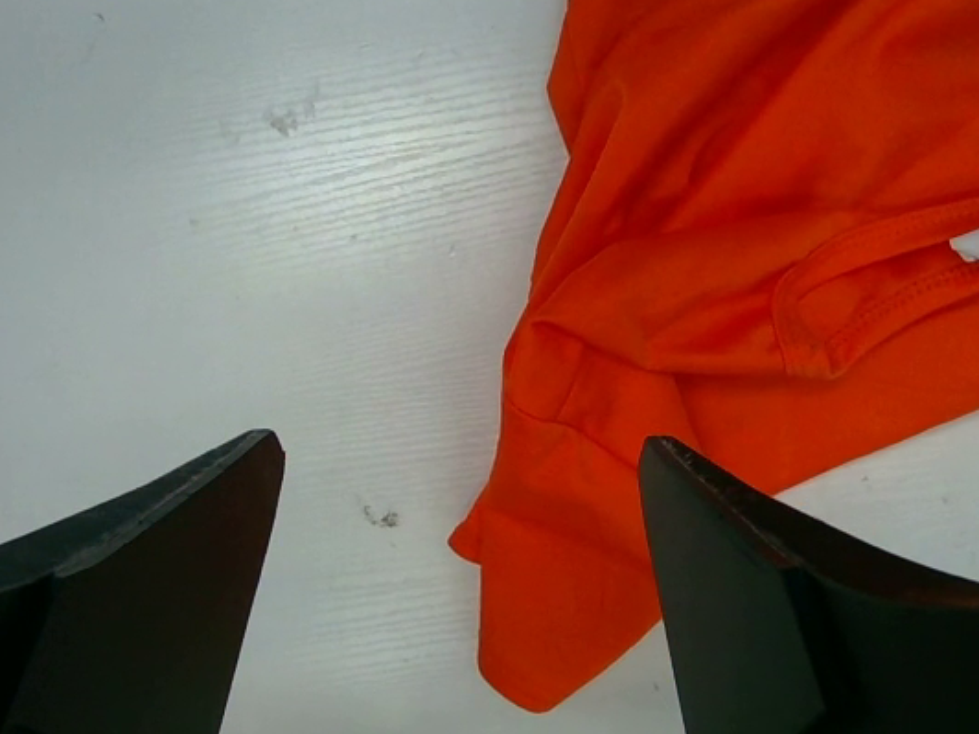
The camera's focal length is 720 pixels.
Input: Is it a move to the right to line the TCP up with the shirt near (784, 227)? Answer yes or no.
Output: yes
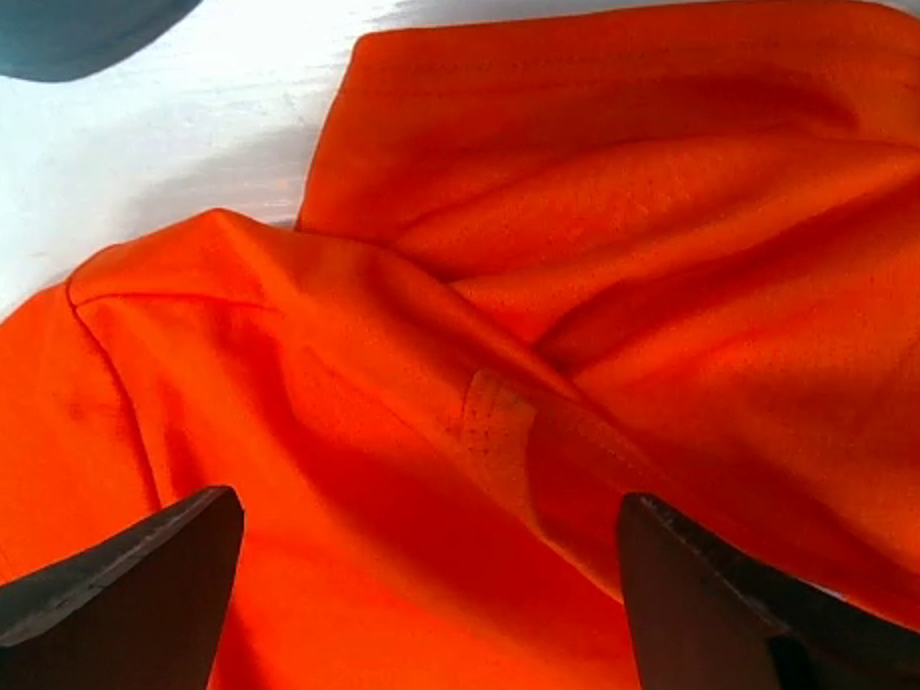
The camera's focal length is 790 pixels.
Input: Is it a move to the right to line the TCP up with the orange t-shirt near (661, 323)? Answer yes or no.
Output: yes
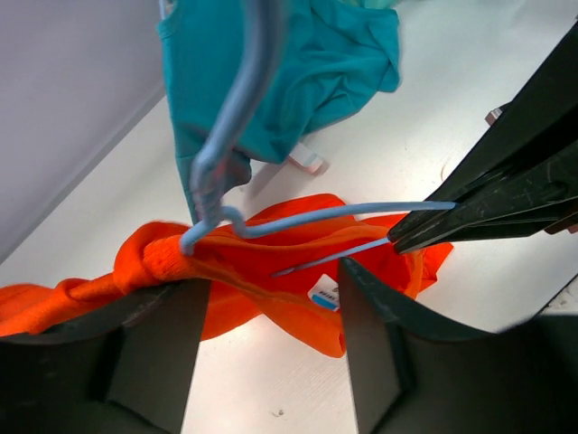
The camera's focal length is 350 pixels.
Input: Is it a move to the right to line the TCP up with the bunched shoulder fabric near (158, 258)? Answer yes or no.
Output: no
